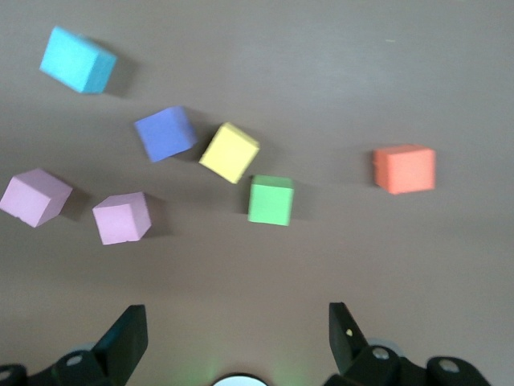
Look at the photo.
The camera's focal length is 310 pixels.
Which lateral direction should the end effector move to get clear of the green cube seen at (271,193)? left
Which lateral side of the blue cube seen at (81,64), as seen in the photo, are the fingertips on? right
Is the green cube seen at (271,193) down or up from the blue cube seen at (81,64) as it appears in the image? down
